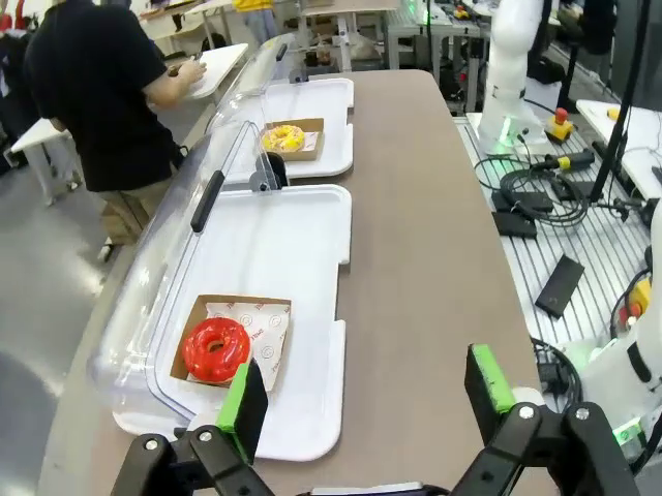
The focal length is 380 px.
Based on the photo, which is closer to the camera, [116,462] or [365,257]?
[116,462]

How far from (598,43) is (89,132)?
2418 millimetres

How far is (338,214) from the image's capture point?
62.6 cm

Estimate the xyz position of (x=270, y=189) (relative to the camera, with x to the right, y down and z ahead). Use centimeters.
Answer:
(-10.7, -11.3, 65.7)

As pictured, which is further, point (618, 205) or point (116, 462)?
point (618, 205)

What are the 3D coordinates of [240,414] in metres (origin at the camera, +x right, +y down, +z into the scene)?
(-0.028, 0.050, 0.107)

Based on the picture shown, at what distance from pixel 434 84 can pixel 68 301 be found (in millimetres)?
2047

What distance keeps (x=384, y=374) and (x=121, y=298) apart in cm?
31.4

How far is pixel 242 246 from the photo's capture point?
60.6cm

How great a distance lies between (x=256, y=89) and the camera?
0.61m

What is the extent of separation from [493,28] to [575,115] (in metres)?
2.37

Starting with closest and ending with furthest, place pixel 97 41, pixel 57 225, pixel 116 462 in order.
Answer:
pixel 116 462 < pixel 97 41 < pixel 57 225

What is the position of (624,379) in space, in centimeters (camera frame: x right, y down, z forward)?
(39.8, 17.2, 37.5)

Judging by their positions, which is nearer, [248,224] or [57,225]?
[248,224]

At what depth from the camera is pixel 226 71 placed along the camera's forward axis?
1265 millimetres

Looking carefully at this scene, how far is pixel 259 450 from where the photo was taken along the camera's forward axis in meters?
0.37

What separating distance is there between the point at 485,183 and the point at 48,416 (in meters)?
1.97

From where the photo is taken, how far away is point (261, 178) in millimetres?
639

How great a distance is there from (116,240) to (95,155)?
48.18 inches

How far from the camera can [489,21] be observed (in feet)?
6.59

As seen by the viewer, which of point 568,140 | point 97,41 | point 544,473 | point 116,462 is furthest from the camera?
point 568,140

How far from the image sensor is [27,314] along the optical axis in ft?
5.49

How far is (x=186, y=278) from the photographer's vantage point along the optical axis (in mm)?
574
